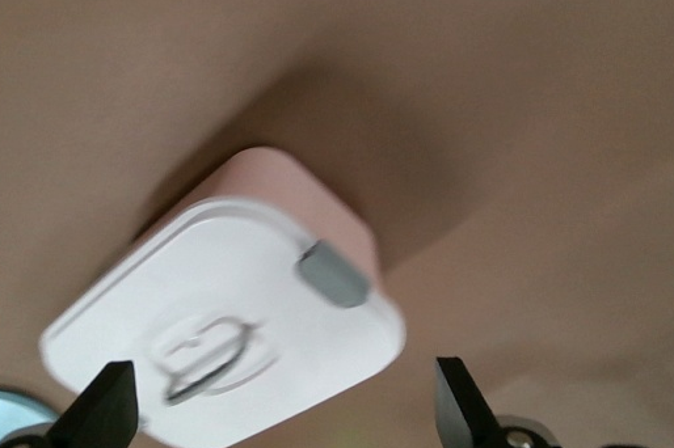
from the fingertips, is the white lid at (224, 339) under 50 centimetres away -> yep
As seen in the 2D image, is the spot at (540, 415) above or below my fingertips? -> below
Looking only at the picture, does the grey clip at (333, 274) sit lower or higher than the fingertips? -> higher
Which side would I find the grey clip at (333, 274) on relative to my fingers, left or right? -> right
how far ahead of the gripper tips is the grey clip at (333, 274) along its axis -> 23.1 centimetres
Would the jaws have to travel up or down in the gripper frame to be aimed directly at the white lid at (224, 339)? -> down
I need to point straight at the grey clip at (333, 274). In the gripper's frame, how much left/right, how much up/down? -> 2.4 centimetres to the right, 3.8 centimetres down
